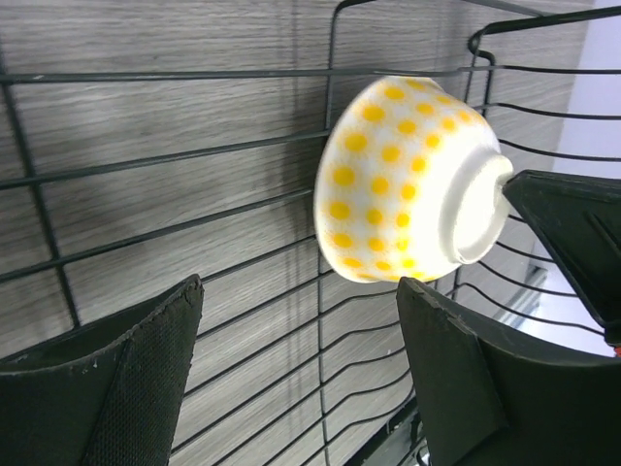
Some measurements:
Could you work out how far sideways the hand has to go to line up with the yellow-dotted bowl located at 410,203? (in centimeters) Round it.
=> right by 5
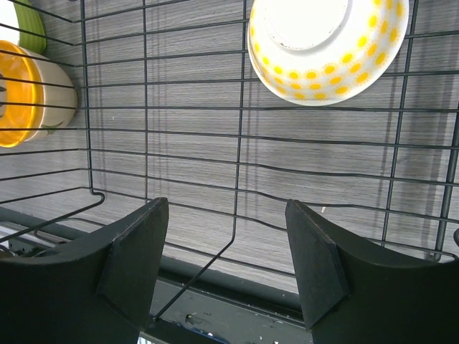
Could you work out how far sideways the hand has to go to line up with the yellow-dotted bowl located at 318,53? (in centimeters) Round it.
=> right by 6
